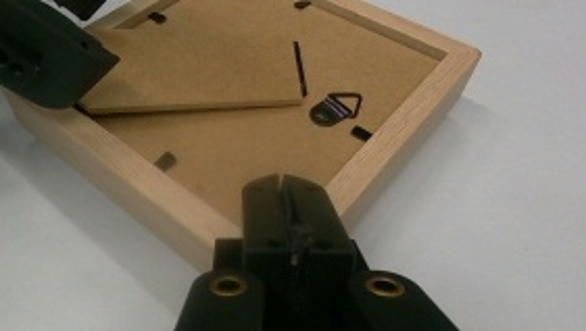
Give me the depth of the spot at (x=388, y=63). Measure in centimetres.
About 16.6 cm.
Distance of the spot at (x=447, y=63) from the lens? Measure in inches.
About 6.4 in.
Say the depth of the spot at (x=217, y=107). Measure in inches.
About 5.7 in.
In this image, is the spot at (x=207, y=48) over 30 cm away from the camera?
No.
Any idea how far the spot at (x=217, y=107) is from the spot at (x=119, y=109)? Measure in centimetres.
About 3.1 cm.
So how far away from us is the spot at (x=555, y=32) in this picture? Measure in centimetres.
About 23.4 cm.
